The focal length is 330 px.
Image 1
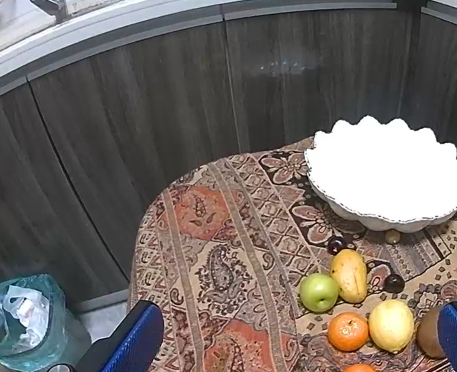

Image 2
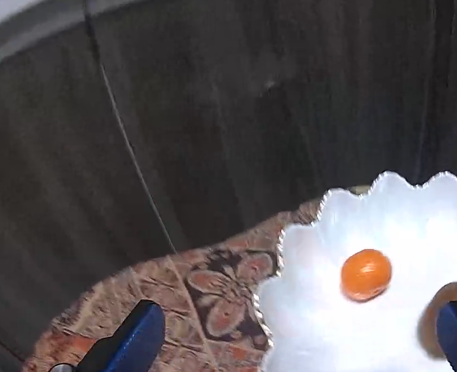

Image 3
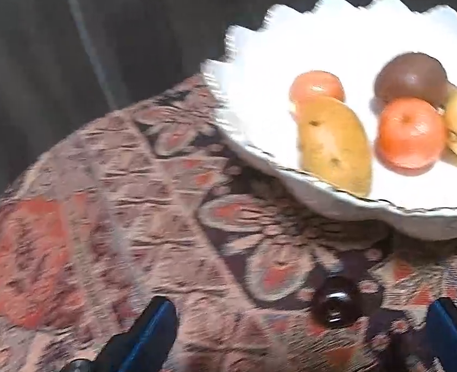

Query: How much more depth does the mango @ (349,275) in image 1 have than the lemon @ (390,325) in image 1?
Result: 81 millimetres
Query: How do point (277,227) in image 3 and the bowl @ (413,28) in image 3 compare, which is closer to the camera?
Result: Point (277,227) in image 3
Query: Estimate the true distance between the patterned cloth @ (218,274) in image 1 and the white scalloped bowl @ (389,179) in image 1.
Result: 341 millimetres
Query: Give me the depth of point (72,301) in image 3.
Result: 195 millimetres
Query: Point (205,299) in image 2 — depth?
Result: 316 millimetres
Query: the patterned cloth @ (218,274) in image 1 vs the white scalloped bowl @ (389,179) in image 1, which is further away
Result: The white scalloped bowl
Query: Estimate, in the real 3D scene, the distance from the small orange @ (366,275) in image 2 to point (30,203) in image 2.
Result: 383 millimetres
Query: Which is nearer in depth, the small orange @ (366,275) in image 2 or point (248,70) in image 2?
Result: The small orange @ (366,275) in image 2
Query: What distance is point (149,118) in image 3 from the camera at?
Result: 313 millimetres
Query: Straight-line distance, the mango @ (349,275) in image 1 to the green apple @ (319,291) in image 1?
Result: 51 millimetres
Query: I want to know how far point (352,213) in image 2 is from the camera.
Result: 293 millimetres
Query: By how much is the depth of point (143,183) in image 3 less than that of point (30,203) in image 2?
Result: 110 millimetres
